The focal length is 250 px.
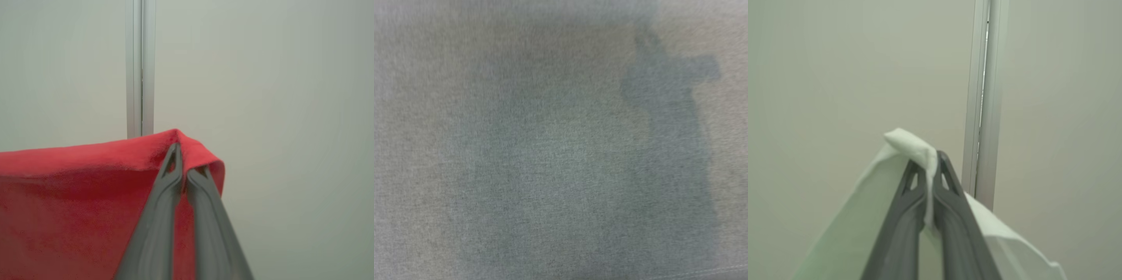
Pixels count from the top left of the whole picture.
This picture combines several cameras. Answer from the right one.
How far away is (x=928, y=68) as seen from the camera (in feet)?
1.558

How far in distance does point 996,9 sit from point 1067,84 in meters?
0.217

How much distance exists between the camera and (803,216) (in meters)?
0.423

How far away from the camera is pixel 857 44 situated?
449mm

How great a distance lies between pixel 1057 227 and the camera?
0.509 m

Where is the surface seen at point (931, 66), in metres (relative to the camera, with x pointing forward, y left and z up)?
(0.476, 0.007, 0.142)

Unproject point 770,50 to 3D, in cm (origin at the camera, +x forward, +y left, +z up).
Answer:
(42.0, 28.8, 15.8)

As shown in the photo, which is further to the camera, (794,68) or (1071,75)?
(1071,75)

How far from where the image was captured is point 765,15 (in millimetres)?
418

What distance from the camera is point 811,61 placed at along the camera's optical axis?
43.4cm

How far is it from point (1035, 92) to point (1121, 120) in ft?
0.708

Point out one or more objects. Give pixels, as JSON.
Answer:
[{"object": "white sleeve", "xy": [839, 264]}]

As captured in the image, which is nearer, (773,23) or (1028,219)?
(773,23)

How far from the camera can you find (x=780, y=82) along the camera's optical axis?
42.4 cm

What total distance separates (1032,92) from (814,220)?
0.487 metres

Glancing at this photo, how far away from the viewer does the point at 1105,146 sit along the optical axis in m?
0.530

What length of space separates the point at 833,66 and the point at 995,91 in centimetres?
31.1
